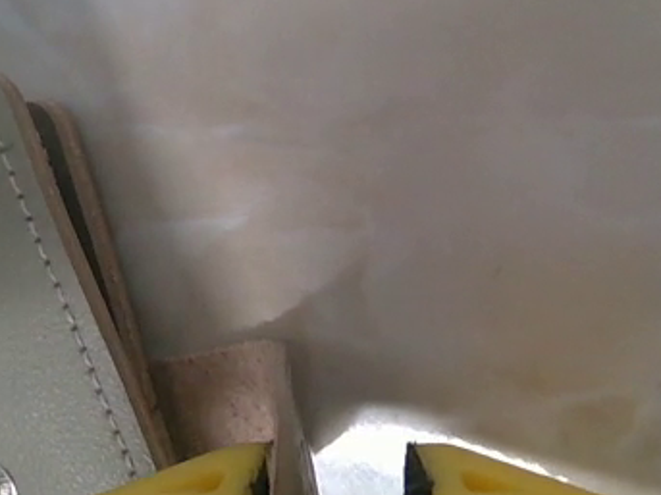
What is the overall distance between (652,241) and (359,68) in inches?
1.62

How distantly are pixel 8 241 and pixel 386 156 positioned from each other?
48 millimetres

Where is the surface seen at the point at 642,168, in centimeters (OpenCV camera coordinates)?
(3.6, -0.9, 8.7)

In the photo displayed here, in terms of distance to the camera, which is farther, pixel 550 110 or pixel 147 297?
pixel 147 297

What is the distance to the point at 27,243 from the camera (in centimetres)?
9.3

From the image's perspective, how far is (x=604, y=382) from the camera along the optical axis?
3.78 inches

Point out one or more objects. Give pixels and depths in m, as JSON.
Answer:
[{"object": "tan strap", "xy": [228, 397], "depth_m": 0.110}]

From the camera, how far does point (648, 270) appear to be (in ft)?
0.297

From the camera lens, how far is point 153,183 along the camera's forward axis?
107 millimetres

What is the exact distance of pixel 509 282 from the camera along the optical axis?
9.6cm

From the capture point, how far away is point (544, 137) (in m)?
0.090

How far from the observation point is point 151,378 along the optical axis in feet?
0.366

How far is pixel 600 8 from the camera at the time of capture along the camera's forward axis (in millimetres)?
84

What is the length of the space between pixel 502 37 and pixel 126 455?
0.070 meters

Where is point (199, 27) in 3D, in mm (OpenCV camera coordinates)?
(-17, -29, 98)

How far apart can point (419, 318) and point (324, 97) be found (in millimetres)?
31
